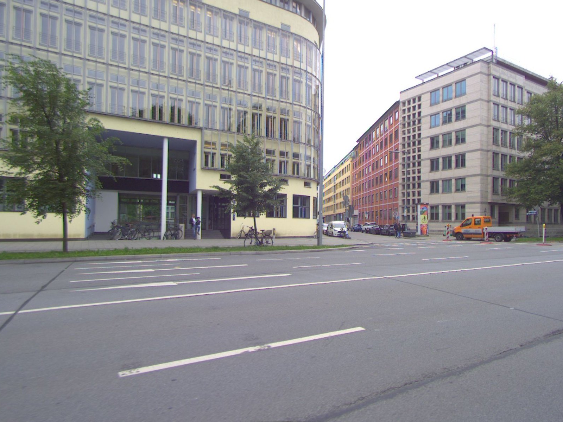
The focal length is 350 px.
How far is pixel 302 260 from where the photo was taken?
38.6 ft

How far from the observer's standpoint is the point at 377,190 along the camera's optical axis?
64737 millimetres

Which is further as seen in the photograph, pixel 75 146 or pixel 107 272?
pixel 75 146

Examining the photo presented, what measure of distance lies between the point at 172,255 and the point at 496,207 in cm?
4814

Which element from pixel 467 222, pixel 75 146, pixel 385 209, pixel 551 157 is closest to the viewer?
pixel 75 146

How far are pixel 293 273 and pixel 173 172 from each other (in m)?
25.4

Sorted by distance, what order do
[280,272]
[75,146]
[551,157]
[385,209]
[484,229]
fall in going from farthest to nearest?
[385,209] > [551,157] > [484,229] > [75,146] > [280,272]

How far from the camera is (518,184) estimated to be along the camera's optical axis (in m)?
38.4

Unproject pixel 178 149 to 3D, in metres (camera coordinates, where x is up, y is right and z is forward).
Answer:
(5.07, -8.77, 29.69)

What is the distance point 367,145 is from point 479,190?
31914 millimetres

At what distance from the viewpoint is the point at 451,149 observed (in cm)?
4586

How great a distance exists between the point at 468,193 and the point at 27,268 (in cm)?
4610

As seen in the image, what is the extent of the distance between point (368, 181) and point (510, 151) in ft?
91.9

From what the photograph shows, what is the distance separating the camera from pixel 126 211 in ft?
96.3

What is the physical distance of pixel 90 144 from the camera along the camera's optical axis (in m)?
13.4

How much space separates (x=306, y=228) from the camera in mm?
30398

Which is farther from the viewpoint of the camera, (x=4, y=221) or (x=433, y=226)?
(x=433, y=226)

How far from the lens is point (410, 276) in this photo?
326 inches

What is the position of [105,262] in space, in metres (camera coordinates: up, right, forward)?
(-1.47, -5.20, 10.28)

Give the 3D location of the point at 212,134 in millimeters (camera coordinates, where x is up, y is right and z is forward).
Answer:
(5478, -5110, 25851)

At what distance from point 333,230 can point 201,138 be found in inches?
748

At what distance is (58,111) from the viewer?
1329cm
